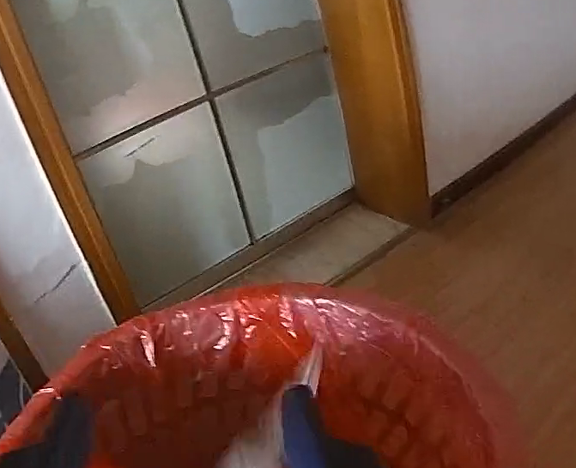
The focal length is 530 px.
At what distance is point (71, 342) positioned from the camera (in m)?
1.08

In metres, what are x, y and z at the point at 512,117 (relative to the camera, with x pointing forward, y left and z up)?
(1.880, -0.876, 0.448)

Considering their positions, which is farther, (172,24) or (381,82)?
(381,82)

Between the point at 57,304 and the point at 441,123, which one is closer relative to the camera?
the point at 57,304

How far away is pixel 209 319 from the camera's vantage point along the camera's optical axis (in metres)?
0.33

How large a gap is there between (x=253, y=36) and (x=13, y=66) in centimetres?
78.9

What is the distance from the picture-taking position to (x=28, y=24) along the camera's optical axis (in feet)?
3.53

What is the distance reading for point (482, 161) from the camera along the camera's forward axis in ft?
6.01

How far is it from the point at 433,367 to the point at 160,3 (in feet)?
4.15

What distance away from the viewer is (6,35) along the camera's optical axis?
31.65 inches

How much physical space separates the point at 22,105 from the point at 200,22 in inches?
25.33

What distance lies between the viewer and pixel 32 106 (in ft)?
2.86

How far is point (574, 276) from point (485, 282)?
0.28 metres

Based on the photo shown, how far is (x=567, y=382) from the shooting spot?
1.07 m

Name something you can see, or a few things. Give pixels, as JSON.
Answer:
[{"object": "frosted glass door", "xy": [154, 38]}]

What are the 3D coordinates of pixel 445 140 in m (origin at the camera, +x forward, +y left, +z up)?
(1.661, -0.517, 0.304)

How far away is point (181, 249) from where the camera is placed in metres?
1.55

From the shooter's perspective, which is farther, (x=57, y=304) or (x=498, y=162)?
(x=498, y=162)
